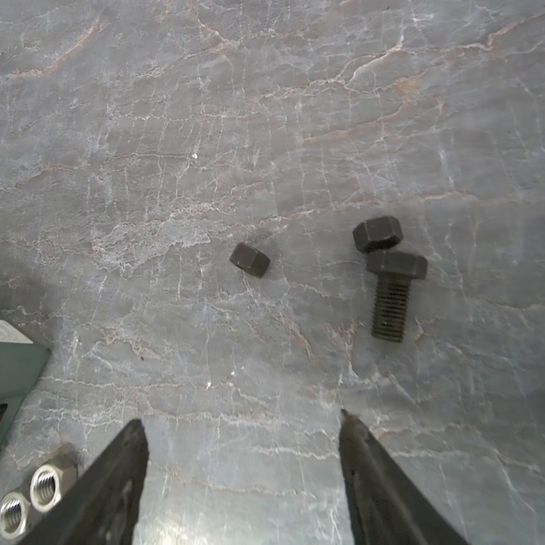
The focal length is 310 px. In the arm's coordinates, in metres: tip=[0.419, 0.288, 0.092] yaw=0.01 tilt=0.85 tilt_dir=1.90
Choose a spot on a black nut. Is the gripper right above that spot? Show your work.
Black nut: at (249, 260)
Where the gripper would land: (287, 409)
Error right in the picture ≈ -0.012 m
Error up in the picture ≈ 0.073 m
Picture right, in the arm's axes = (cos(yaw), sin(yaw)) = (cos(0.01), sin(0.01)) = (1.000, 0.010)
Picture up, in the arm's axes = (-sin(yaw), cos(yaw)) = (-0.010, 1.000)
Move = error right × picture right + error up × picture up = -0.012 × (1.000, 0.010) + 0.073 × (-0.010, 1.000) = (-0.013, 0.073) m
Target = tip + move = (0.419, 0.288) + (-0.013, 0.073) = (0.406, 0.361) m
Distance to move = √((-0.013)² + 0.073²) = 0.074 m
Lined up (within 0.02 m)? 0.074 ≥ 0.02, so no
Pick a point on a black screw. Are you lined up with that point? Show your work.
Black screw: at (392, 291)
Where the gripper would land: (287, 409)
Error right in the picture ≈ 0.057 m
Error up in the picture ≈ 0.051 m
Picture right, in the arm's axes = (cos(yaw), sin(yaw)) = (cos(0.01), sin(0.01)) = (1.000, 0.010)
Picture up, in the arm's axes = (-sin(yaw), cos(yaw)) = (-0.010, 1.000)
Move = error right × picture right + error up × picture up = 0.057 × (1.000, 0.010) + 0.051 × (-0.010, 1.000) = (0.056, 0.052) m
Target = tip + move = (0.419, 0.288) + (0.056, 0.052) = (0.475, 0.340) m
Distance to move = √(0.056² + 0.052²) = 0.076 m
Lined up (within 0.02 m)? 0.076 ≥ 0.02, so no
